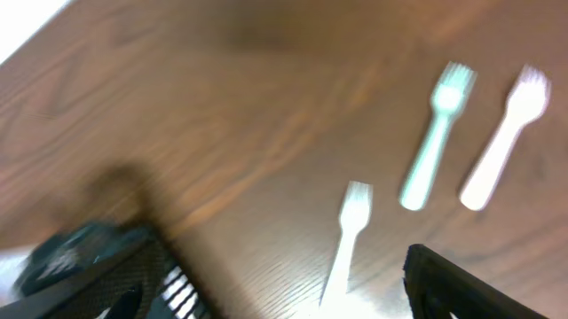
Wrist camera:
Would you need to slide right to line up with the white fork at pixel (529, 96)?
yes

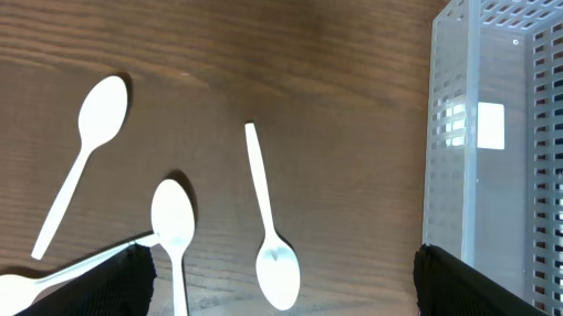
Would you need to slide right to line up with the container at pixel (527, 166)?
yes

